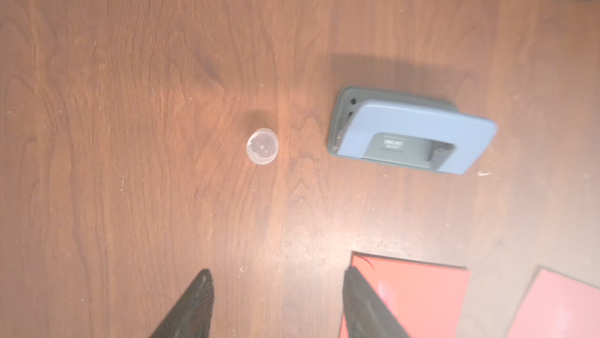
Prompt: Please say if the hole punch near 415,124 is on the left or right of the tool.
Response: Right.

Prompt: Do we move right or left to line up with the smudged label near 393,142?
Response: Right.

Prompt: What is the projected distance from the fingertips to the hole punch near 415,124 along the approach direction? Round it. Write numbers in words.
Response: Nine centimetres.

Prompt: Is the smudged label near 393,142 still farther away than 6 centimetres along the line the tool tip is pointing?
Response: Yes.

